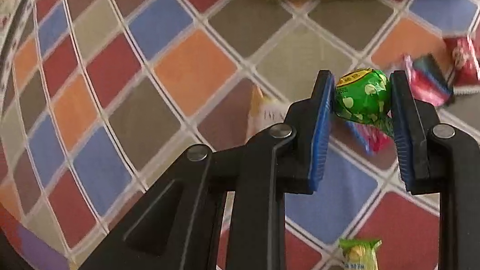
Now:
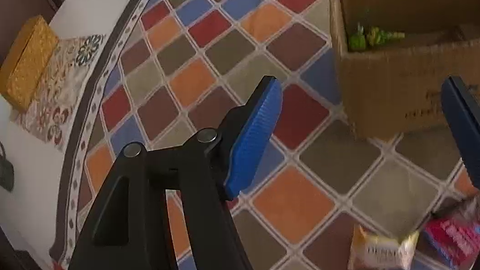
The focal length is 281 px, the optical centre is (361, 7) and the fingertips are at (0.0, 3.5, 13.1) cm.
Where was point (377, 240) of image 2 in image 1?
[274, 101]
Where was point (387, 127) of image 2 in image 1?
out of view
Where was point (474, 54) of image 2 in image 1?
out of view
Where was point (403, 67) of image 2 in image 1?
out of view
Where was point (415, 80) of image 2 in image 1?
out of view
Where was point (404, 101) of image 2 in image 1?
out of view
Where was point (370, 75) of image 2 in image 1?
out of view
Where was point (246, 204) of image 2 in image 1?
[147, 71]
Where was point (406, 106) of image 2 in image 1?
out of view
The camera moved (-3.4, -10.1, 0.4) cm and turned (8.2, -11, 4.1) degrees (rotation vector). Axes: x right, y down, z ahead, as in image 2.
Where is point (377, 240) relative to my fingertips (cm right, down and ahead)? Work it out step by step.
Match in image 1: (274, 101)
Lens distortion: too large to triangulate
Depth ≈ 17.9 cm
Right of the camera ≈ 1.4 cm
Down from the camera ≈ 19.9 cm
Offset = (right, down, depth) - fingertips = (1.4, 19.9, 17.9) - (0.0, 3.5, 13.1) = (1.4, 16.4, 4.8) cm
Is that point where the fingertips would close? no
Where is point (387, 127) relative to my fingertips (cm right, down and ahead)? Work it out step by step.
Match in image 1: out of view, so can't triangulate
Depth ≈ 25.5 cm
Right of the camera ≈ 2.5 cm
Down from the camera ≈ 11.6 cm
Offset = (right, down, depth) - fingertips = (2.5, 11.6, 25.5) - (0.0, 3.5, 13.1) = (2.5, 8.1, 12.4) cm
Is that point where the fingertips would close? no
